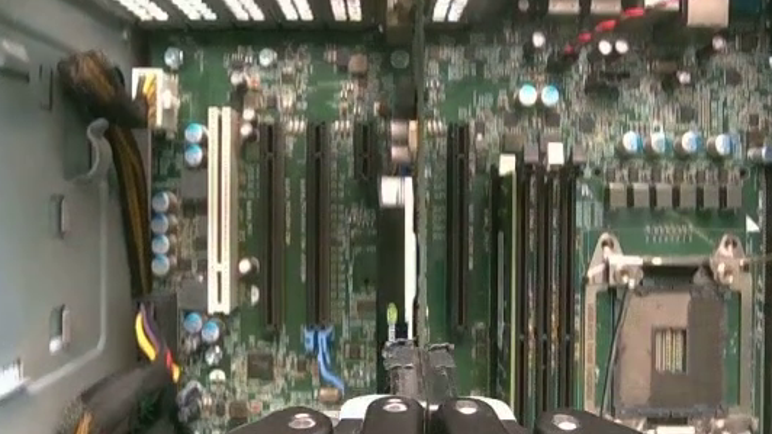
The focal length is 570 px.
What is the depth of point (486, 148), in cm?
25.4
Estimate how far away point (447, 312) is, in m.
0.25
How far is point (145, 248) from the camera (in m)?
0.25
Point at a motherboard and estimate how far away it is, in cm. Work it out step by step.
Pixel: (485, 193)
Opposite edges: (152, 239), (764, 213)
Size in pixels = sqrt((764 - 152)^2 + (239 - 213)^2) = 613 px
True size ≈ 27.1 cm
Distance from the camera = focal length * true size / size in pixels = 570 * 27.1 / 613 = 25.2 cm
